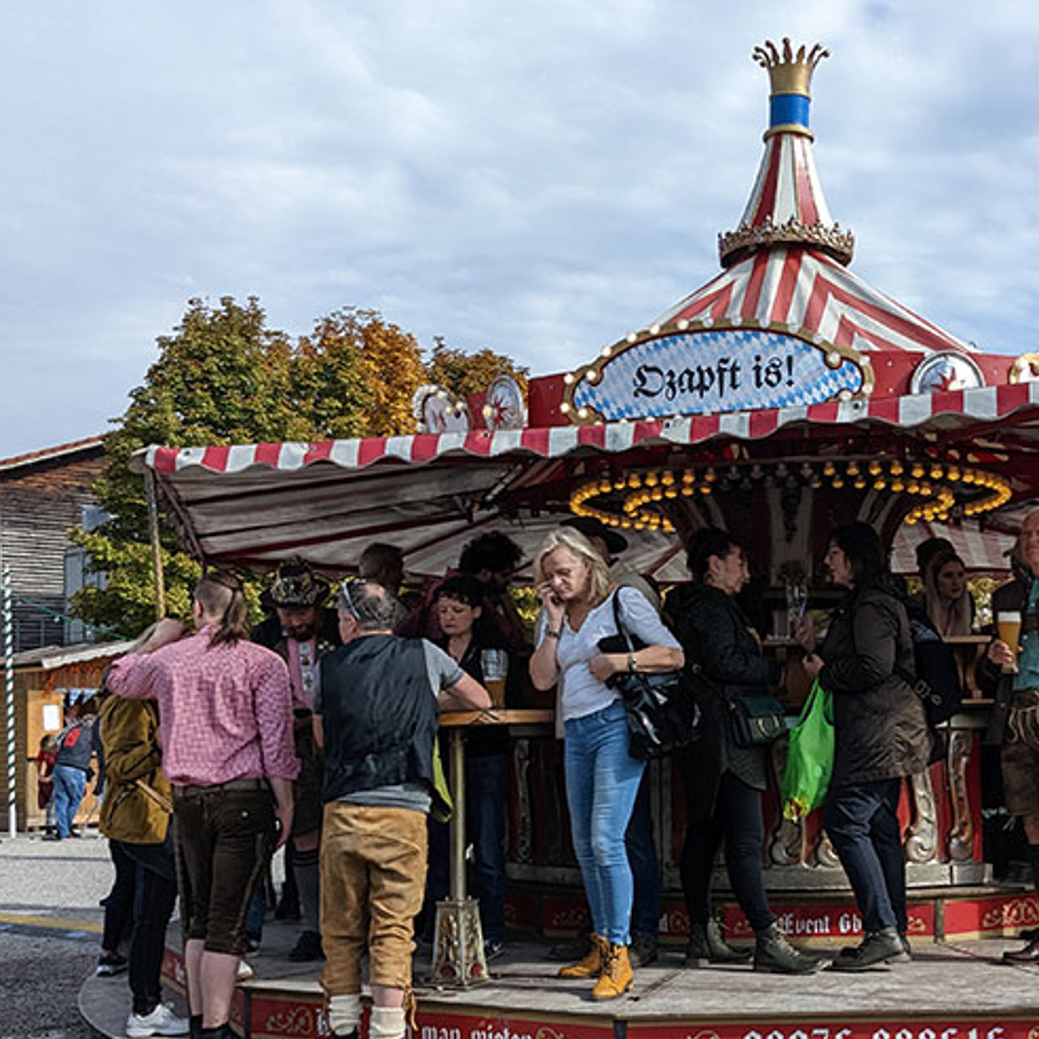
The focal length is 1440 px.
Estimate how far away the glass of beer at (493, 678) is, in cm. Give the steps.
Opposite edges: (495, 647), (495, 708)
Real span ~ 26.0 cm
Apparent span = 708 - 647 = 61 px
Depth = focal length * real span / apparent span = 1440 * 26.0 / 61 = 613.8 cm
